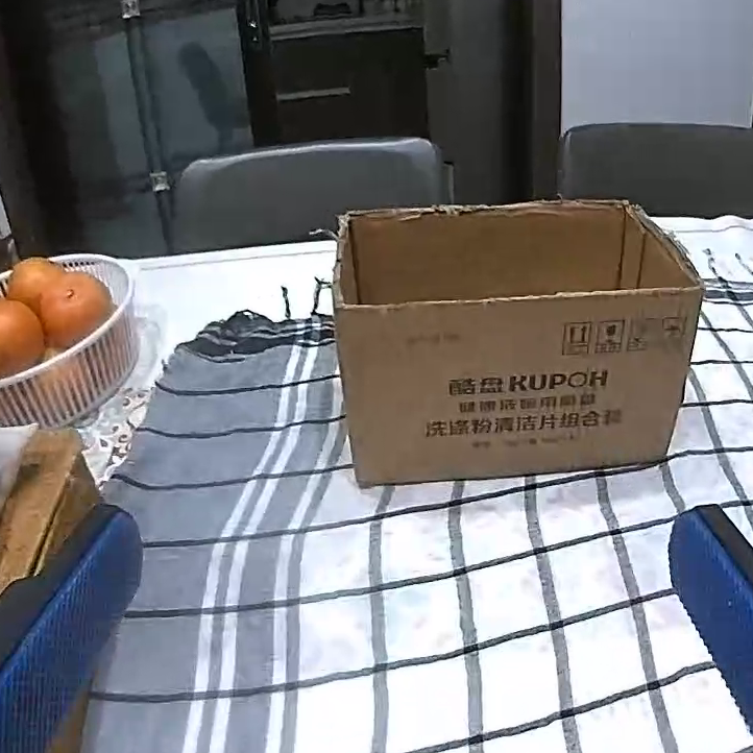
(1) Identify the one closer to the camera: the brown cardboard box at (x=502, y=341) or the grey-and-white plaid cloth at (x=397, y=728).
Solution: grey-and-white plaid cloth
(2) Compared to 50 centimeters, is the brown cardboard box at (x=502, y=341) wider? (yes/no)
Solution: No.
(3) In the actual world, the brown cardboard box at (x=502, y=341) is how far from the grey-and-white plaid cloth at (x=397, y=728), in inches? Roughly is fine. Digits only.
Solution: 9
